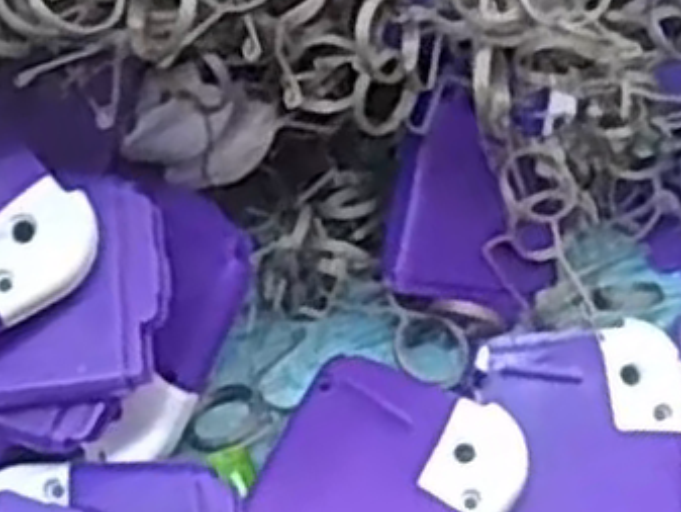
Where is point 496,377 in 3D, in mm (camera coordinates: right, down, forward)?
(37, 29, 350)

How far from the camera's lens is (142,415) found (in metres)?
0.329

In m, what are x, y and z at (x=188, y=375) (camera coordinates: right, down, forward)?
(-0.034, 0.027, 0.332)

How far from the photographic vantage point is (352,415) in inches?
13.25

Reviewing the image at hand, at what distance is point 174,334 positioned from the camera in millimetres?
332

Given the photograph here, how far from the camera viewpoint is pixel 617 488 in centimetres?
34.7

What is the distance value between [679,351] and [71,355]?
0.154 m

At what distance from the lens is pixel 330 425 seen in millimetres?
336

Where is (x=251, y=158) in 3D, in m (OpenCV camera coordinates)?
(-0.021, -0.023, 0.349)

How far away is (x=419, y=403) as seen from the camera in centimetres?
33.8

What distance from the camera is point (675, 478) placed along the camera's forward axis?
350 mm

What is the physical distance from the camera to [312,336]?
365mm

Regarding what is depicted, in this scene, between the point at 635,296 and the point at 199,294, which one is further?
the point at 635,296

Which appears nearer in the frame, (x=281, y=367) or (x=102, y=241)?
(x=102, y=241)

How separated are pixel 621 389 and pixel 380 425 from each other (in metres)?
0.062

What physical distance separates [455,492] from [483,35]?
104mm

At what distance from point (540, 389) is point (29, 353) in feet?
0.401

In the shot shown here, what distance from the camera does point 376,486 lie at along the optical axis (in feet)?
1.079

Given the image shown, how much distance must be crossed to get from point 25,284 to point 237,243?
0.056 metres
